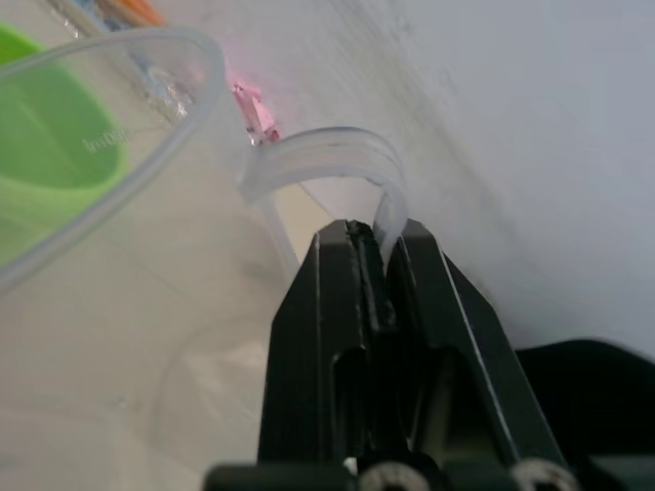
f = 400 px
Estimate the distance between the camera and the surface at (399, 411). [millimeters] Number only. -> 68
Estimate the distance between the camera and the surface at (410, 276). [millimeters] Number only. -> 65
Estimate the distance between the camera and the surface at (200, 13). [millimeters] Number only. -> 507
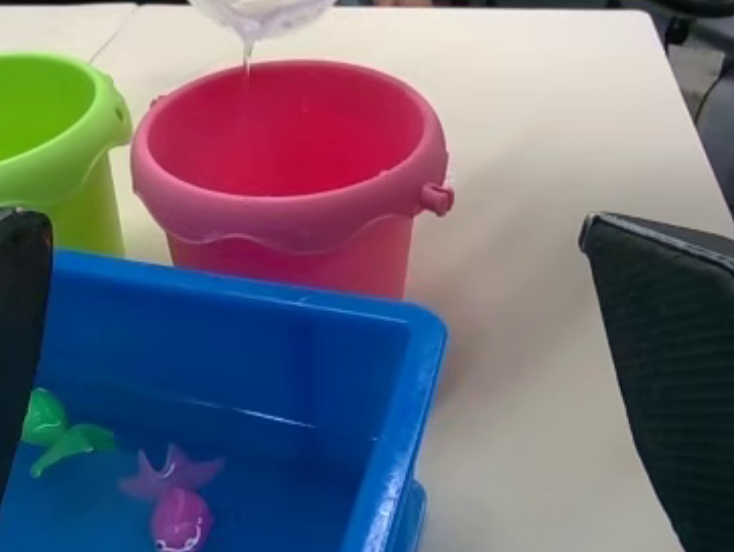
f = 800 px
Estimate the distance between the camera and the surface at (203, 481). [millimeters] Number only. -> 243
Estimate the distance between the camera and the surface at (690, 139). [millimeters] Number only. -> 430
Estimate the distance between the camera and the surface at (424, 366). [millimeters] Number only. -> 182
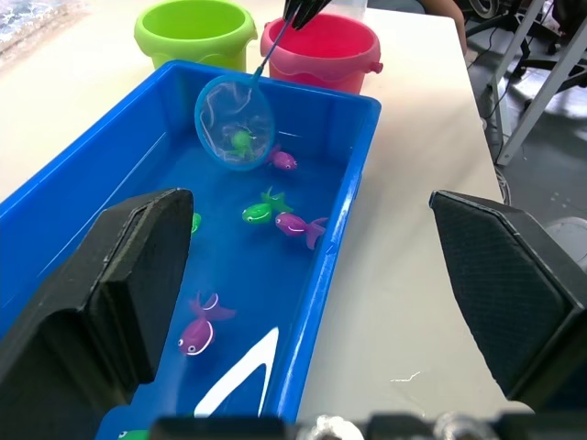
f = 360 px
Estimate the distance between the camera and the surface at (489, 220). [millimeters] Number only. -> 72
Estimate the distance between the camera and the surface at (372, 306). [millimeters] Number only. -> 230
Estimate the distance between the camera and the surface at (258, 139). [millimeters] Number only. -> 289
